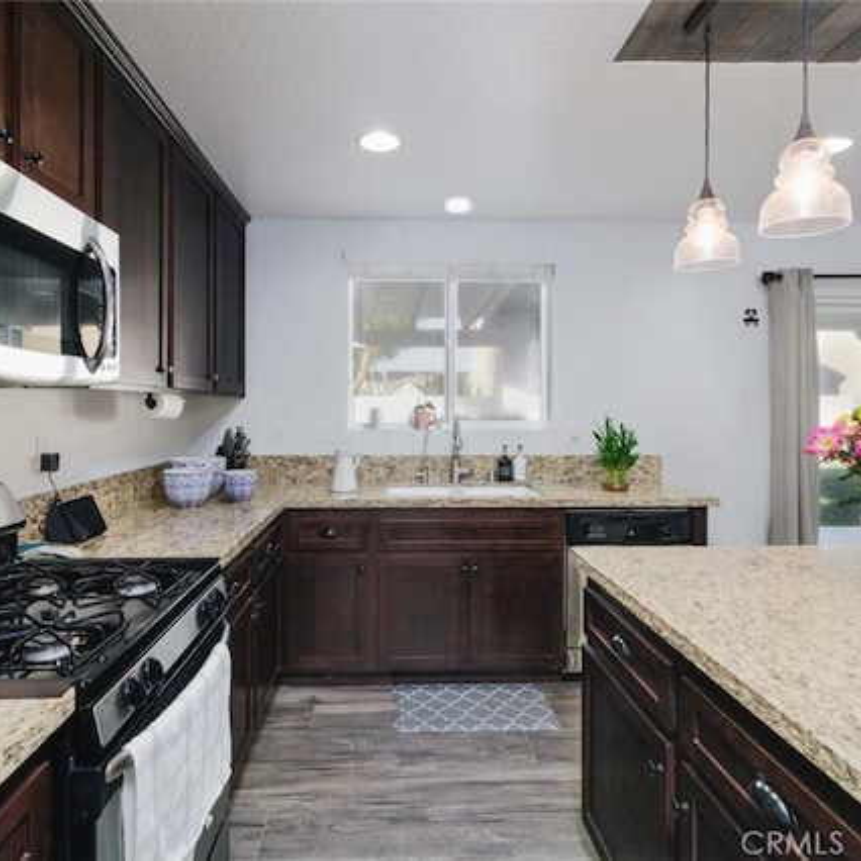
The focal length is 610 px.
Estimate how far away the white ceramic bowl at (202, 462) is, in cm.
292.4
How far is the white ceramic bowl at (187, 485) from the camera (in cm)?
269.9
